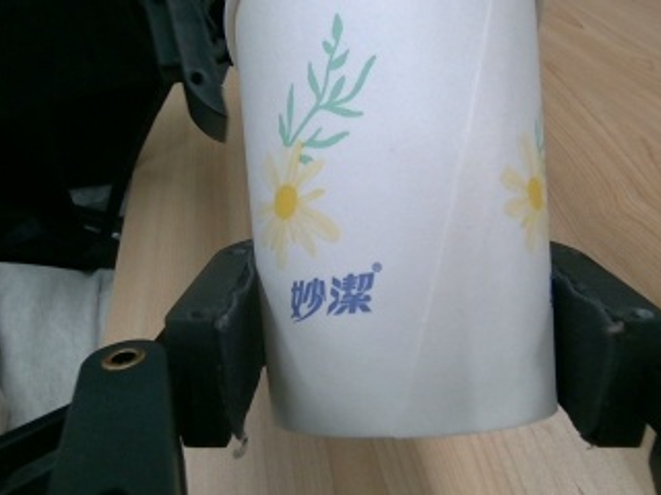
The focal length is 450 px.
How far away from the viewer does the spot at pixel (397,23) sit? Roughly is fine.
66 mm.
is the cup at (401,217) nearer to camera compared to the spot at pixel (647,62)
Yes.
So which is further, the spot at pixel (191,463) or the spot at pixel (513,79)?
The spot at pixel (191,463).
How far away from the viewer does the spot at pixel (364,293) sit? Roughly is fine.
70 mm.
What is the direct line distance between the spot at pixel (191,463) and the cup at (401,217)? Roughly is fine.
187 mm.
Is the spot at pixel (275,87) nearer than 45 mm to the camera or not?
No.
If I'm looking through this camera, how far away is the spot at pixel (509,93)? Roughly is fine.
70 mm.
